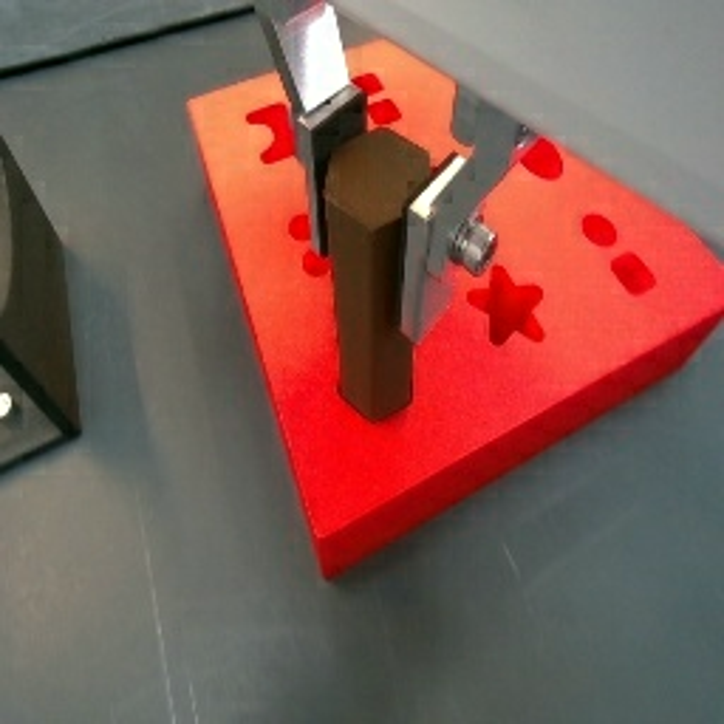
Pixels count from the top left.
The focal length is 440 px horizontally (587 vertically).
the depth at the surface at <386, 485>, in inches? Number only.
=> 6.7
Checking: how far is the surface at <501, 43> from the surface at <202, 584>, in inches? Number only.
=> 7.8
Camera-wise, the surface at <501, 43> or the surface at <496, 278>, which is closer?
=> surface at <501, 43>
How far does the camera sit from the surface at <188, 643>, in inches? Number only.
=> 7.5
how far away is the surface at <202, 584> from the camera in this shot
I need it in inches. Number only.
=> 7.9
